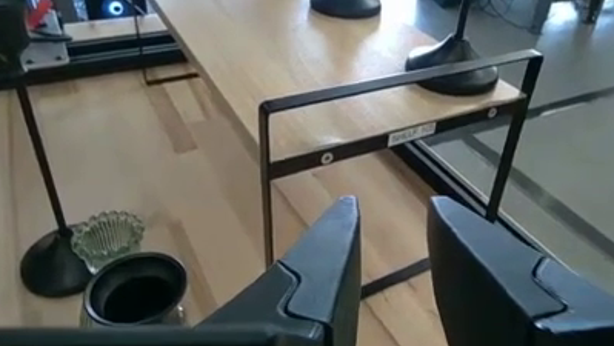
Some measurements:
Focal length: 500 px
<question>How much farther from the viewer is the spot at pixel [76, 103] than the spot at pixel [146, 245] (cm)?</question>
<answer>Approx. 17.2 centimetres.</answer>
<question>How much farther from the viewer is the spot at pixel [250, 13] than the spot at pixel [13, 63] (cm)?</question>
<answer>Approx. 15.0 centimetres.</answer>
<question>How much farther from the viewer is the spot at pixel [596, 189] than the spot at pixel [36, 19] (cm)?</question>
<answer>Approx. 118.0 centimetres.</answer>
